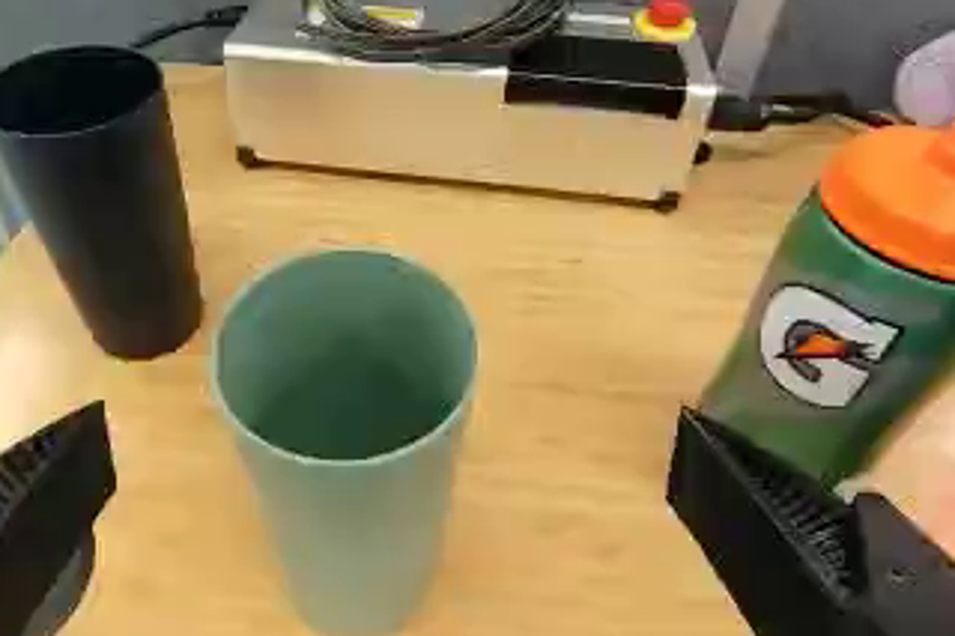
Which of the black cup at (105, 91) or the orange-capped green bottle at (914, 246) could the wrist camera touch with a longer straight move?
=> the black cup
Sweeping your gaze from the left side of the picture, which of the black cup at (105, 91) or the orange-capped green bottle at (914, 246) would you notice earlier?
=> the black cup
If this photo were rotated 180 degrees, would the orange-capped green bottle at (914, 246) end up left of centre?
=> yes
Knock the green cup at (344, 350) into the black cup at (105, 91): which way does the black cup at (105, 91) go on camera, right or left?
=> left
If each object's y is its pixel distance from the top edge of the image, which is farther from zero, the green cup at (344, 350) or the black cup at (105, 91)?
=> the green cup
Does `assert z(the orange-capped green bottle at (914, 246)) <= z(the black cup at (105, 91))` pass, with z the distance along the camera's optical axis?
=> yes
